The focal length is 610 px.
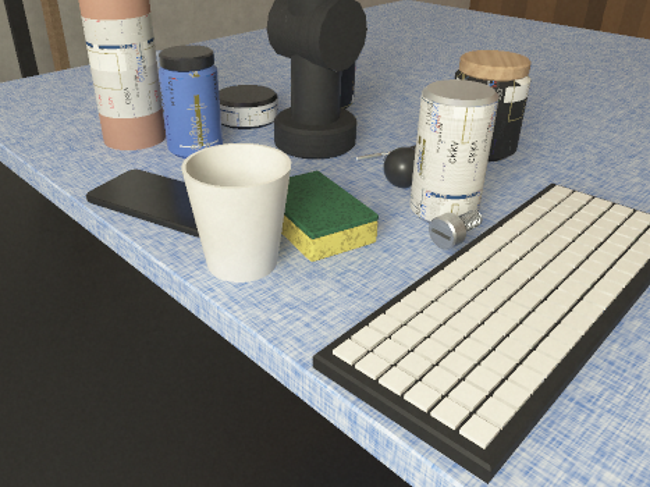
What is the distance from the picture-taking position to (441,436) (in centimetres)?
34.8

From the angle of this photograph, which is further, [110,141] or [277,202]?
[110,141]

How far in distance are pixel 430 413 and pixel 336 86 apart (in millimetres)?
431

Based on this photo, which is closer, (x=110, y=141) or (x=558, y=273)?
(x=558, y=273)

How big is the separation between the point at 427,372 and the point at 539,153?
1.407ft

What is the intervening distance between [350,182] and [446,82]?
0.497ft

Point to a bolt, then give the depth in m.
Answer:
(453, 228), 0.523 m

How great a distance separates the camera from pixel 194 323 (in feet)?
6.104

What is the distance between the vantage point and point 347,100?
0.836 m

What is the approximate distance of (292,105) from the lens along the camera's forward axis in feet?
2.306

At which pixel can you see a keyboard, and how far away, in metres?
(503, 324), 0.428 metres

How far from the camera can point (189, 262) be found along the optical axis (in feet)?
1.689

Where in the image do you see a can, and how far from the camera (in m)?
(453, 148), 0.532 m

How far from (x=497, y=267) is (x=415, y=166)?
0.439 ft

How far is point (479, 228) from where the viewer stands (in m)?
0.574

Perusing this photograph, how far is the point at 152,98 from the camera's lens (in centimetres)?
70.3

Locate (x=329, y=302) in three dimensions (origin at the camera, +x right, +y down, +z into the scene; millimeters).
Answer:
(3, 46, 472)

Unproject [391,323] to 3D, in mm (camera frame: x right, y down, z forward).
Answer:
(46, 55, 426)

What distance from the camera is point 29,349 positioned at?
1.737 meters
